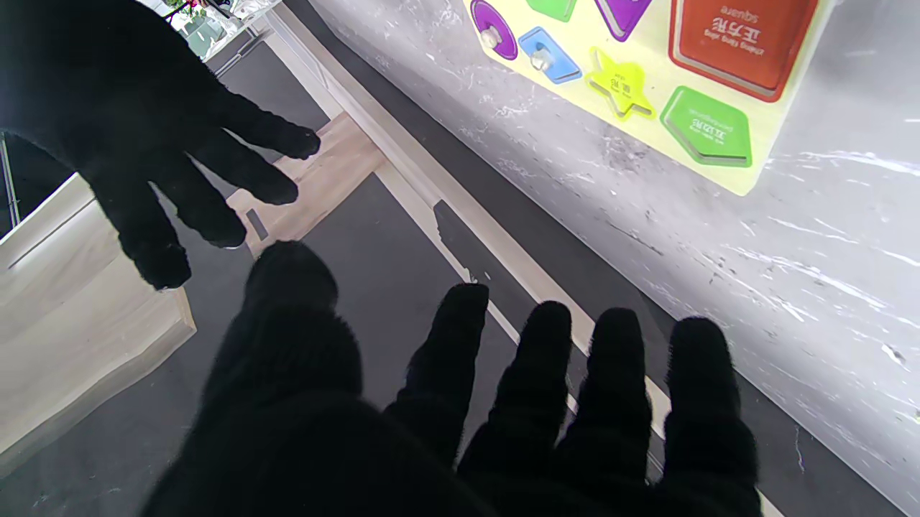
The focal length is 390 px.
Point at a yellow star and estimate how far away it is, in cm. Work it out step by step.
Position in the image: (614, 80)
Edge pixels: (591, 49), (650, 118)
Size in the image = sqrt((650 - 591)^2 + (118 - 49)^2) = 91 px
Actual size: about 5.0 cm
Depth = focal length * actual size / size in the image = 390 * 5.0 / 91 = 21.4 cm
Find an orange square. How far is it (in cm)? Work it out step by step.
Position in the image: (736, 42)
Edge pixels: (670, 50), (798, 50)
Size in the image = 798 - 670 = 128 px
Actual size: about 4.9 cm
Depth = focal length * actual size / size in the image = 390 * 4.9 / 128 = 14.9 cm
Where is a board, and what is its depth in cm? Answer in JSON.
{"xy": [681, 69], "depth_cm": 17.5}
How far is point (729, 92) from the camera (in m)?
0.16
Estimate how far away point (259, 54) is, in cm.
91.6
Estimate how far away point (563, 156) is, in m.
0.37
